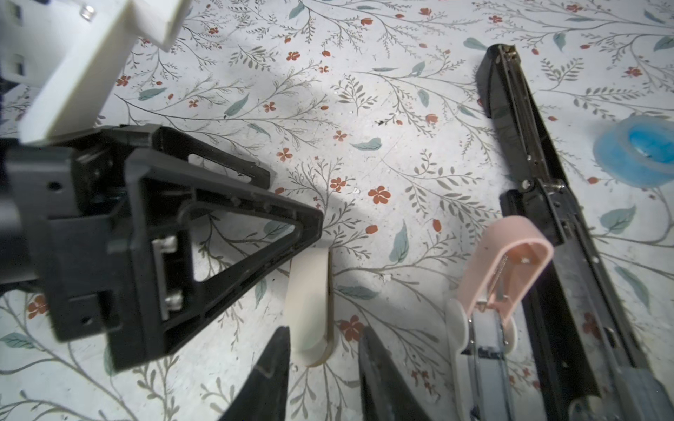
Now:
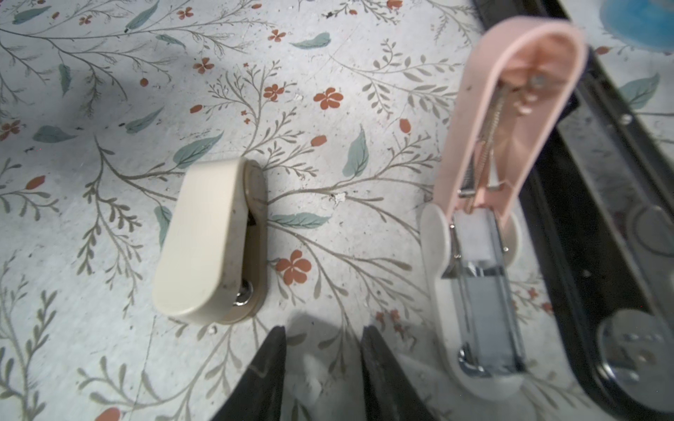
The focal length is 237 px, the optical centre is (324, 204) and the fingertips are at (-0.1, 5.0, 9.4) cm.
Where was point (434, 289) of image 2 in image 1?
[455, 360]
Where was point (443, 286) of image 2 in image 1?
[461, 360]
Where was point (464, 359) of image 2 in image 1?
[474, 415]
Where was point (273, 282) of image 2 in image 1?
[338, 338]
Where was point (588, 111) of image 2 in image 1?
[570, 249]
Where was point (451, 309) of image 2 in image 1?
[466, 377]
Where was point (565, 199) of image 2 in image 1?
[552, 306]
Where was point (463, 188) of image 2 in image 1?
[480, 298]
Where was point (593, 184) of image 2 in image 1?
[571, 300]
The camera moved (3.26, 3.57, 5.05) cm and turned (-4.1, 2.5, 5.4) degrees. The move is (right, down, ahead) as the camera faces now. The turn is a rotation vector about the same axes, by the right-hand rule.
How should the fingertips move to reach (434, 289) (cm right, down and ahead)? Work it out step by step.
Match in image 1: (455, 360)
Lens distortion: small, but non-square pixels can throw off triangulation
Depth ≈ 9.6 cm
Right of the camera ≈ 4.5 cm
Down from the camera ≈ 3.2 cm
Offset = (right, down, depth) - fingertips = (4.5, 3.2, 9.6) - (-0.1, 5.0, 9.4) = (4.6, -1.8, 0.2) cm
Between the fingers? maybe
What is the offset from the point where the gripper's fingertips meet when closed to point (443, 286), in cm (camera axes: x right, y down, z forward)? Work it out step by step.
Match in image 1: (461, 360)
Lens distortion: small, but non-square pixels can throw off triangulation
Depth ≈ 9.4 cm
Right of the camera ≈ 4.8 cm
Down from the camera ≈ 3.1 cm
Offset = (right, down, depth) - fingertips = (4.8, 3.1, 9.4) - (-0.1, 5.0, 9.4) = (4.9, -1.9, 0.0) cm
Between the fingers? maybe
